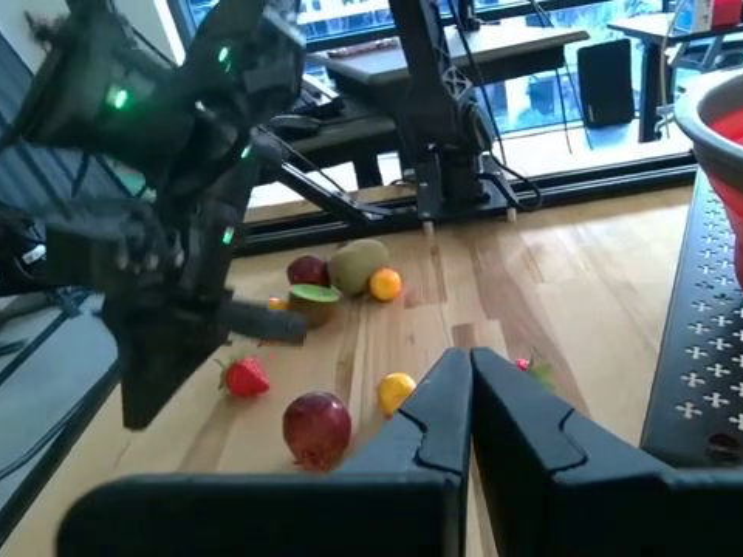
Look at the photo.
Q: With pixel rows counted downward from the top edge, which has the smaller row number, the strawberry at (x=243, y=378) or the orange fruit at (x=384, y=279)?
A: the orange fruit
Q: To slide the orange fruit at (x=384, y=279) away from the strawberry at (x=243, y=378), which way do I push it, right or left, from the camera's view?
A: right
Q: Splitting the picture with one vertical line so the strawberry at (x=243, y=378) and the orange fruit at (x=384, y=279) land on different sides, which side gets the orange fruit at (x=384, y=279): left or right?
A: right
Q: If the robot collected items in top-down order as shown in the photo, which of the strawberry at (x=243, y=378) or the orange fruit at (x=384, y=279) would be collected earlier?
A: the orange fruit
